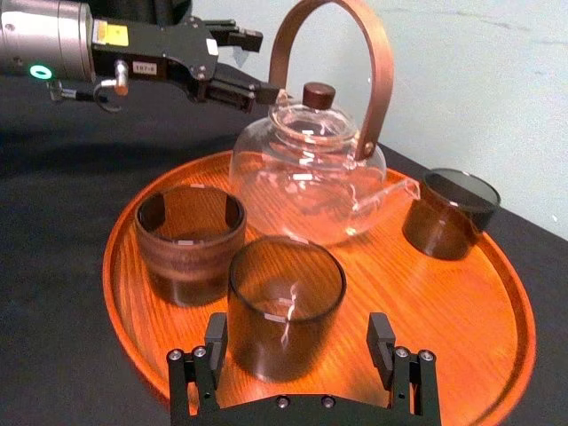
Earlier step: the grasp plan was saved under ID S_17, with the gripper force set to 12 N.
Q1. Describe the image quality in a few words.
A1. Slightly soft and grainy

Q2. What depth does the camera see the round wooden tray at pixel (479, 303) at in centimetres? Number only.
A2. 28.1

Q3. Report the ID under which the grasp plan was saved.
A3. The grasp plan was saved under ID S_17.

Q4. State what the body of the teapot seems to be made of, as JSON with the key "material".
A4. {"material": "glass"}

Q5. please estimate depth for pixel (77, 193)
Use centimetres. Number only.
A5. 34.0

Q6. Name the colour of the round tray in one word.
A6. Orange

